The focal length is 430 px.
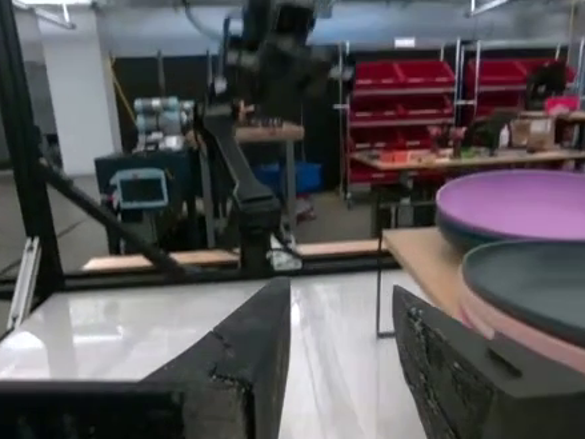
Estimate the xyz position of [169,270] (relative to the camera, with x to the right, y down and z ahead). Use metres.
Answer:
(-0.211, 0.087, 0.743)

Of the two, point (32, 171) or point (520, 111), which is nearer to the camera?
point (32, 171)

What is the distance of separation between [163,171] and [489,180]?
7.454ft

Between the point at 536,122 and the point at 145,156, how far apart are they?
2.87 m

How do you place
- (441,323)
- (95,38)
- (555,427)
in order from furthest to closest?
(95,38), (441,323), (555,427)

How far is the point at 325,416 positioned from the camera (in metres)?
0.43

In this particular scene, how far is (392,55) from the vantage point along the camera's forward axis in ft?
13.32

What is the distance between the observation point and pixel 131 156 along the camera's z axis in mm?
2506

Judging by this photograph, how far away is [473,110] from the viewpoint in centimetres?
380.3

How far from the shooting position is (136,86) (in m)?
4.27

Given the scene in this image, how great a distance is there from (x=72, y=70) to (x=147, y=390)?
513.1cm

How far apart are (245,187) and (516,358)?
704 mm

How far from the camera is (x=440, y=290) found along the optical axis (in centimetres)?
35.8

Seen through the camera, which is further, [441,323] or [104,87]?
[104,87]

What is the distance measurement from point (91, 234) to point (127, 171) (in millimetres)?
1425

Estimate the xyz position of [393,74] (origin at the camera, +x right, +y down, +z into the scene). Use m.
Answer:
(0.863, -1.238, 3.660)

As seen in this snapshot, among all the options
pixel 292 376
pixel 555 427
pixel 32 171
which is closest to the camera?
pixel 555 427

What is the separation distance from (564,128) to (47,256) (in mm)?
3888

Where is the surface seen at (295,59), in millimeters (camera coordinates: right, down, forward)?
(3, -180, 483)

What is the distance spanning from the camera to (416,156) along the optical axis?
3.14m

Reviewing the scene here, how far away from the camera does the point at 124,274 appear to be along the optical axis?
30.38 inches

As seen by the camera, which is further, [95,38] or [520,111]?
[95,38]

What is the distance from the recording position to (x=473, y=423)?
65 mm
